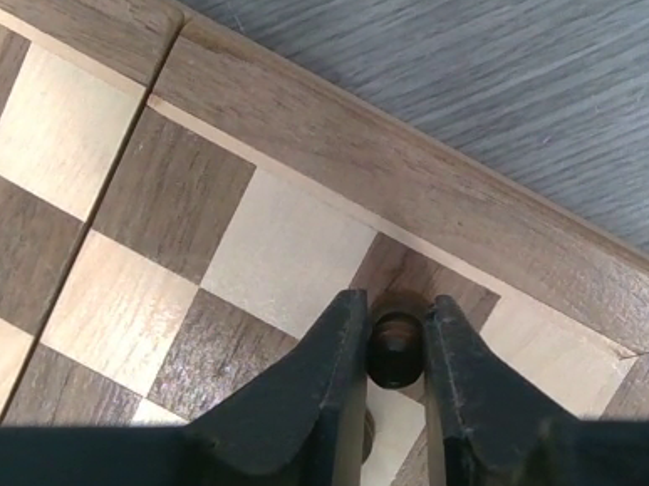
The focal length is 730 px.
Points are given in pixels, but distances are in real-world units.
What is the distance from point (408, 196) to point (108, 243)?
0.069 meters

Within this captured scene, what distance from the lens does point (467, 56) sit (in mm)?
171

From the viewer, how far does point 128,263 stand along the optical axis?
0.556 feet

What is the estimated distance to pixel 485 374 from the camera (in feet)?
0.314

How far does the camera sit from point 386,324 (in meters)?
0.143

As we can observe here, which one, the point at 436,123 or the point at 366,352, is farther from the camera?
the point at 436,123

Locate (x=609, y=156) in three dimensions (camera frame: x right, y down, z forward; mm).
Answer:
(69, -21, 168)

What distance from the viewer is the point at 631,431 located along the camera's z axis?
0.106 feet

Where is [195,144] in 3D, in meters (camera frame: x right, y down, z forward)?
(-0.027, -0.021, 0.161)

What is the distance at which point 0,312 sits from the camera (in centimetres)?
17.8

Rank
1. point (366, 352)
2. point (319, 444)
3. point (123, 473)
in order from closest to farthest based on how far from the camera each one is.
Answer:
point (123, 473), point (319, 444), point (366, 352)

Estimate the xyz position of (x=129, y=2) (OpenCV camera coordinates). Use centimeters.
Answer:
(-4.1, -5.1, 15.8)

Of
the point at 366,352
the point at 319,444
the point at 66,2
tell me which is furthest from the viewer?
the point at 66,2

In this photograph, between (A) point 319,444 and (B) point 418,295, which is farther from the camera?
(B) point 418,295

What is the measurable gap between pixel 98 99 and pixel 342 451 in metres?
0.105

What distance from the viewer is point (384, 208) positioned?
156 mm

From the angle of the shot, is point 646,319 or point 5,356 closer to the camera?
point 646,319

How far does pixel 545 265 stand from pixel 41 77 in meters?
0.117

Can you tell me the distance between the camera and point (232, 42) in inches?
6.17

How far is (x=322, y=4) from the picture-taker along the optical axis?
6.90 inches

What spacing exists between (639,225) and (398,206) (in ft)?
0.206

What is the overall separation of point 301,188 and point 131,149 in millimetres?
39

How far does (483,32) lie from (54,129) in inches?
3.95
